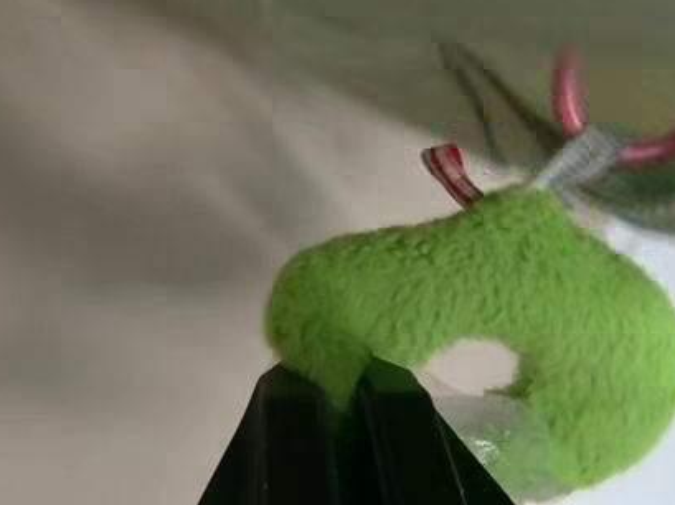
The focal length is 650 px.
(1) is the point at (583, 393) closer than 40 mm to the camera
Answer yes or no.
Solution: No.
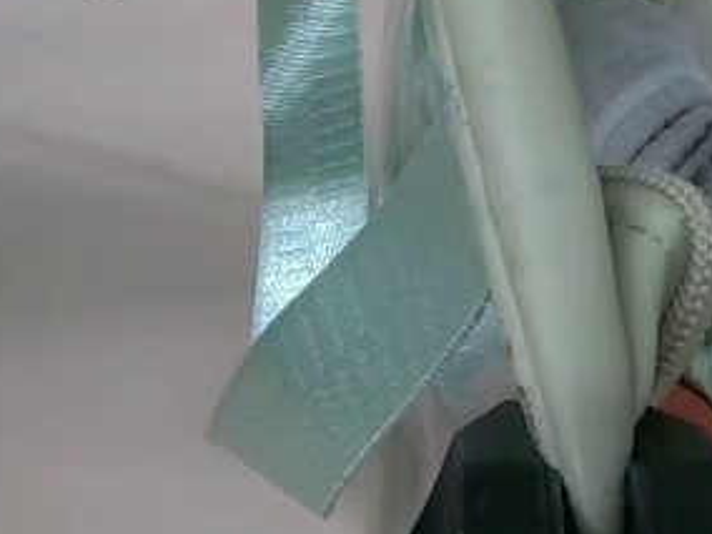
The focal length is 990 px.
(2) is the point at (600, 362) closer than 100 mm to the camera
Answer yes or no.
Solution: Yes.
